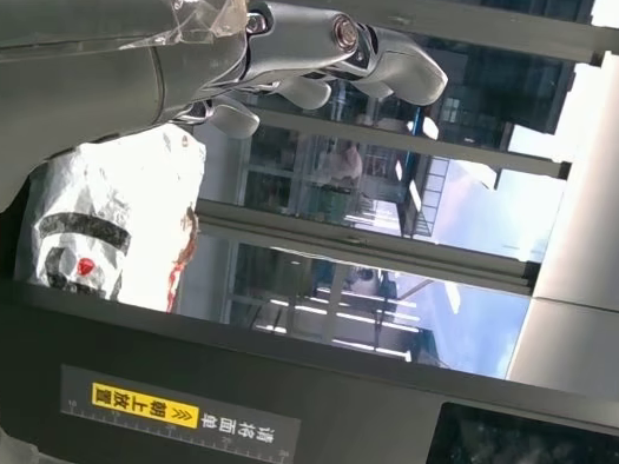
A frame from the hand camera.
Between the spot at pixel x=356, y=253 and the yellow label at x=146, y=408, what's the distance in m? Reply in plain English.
The straight-line distance between the spot at pixel x=356, y=253 and the yellow label at x=146, y=408 is 2.00 metres.

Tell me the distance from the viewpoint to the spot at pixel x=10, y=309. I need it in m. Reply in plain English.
In this image, the depth of the spot at pixel x=10, y=309 is roughly 0.42 metres.

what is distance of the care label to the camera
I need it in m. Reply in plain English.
I don't see the care label anywhere in the frame.

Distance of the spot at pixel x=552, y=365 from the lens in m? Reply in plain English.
From the viewpoint of this photo, the spot at pixel x=552, y=365 is 2.32 metres away.

